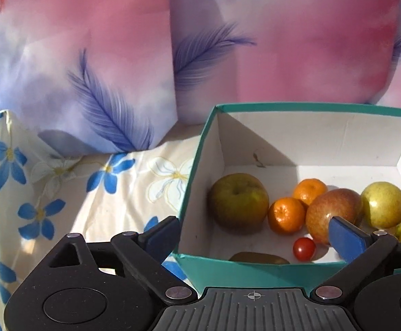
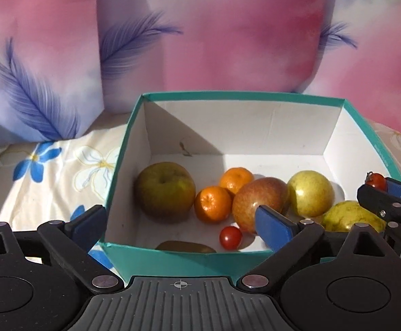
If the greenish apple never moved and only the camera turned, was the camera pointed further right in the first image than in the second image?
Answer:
no
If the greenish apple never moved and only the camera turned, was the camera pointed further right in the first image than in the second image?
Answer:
no
